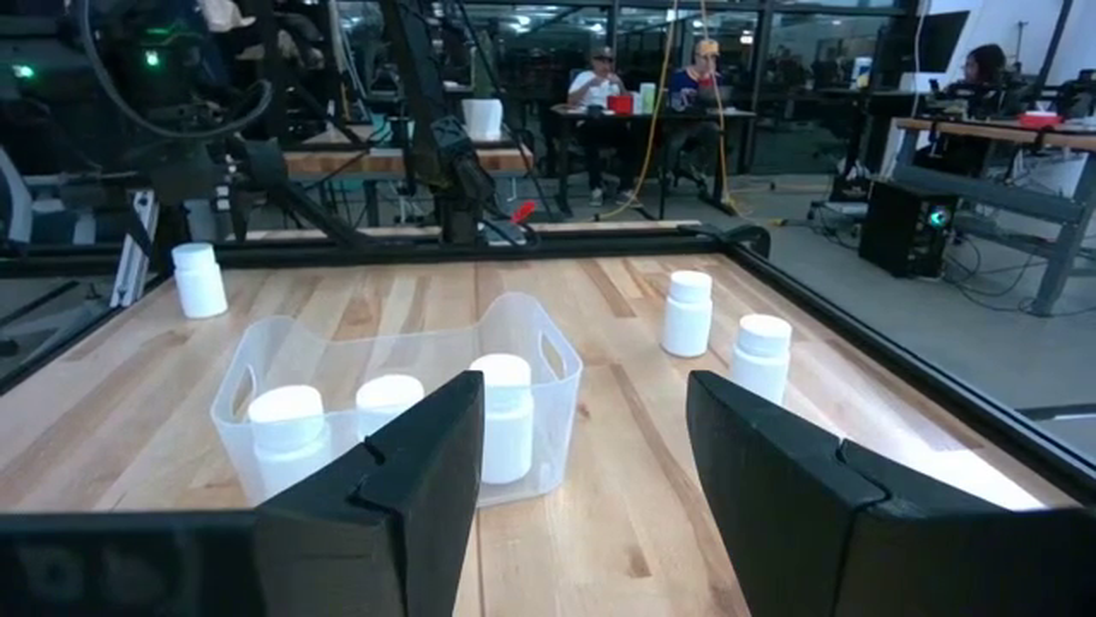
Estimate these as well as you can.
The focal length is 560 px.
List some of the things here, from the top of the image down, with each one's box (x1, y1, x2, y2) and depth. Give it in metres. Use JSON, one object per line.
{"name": "red bowl", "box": [1019, 113, 1063, 129], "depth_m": 2.807}
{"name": "wooden workbench", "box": [896, 118, 1096, 153], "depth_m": 2.663}
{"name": "black computer tower", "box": [858, 182, 957, 278], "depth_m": 3.106}
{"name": "white plastic bottle", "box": [171, 243, 228, 319], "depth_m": 0.555}
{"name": "wooden workbench", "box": [0, 255, 1069, 617], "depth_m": 0.403}
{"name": "white plastic bottle", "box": [663, 271, 712, 358], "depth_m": 0.489}
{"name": "clear plastic bin", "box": [211, 293, 582, 507], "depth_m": 0.382}
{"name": "white plastic bottle", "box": [731, 315, 793, 404], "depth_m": 0.394}
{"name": "white plastic bottle", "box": [469, 353, 534, 485], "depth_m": 0.311}
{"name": "white plastic bottle", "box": [356, 374, 425, 439], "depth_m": 0.302}
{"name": "white plastic bottle", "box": [247, 386, 334, 499], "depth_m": 0.285}

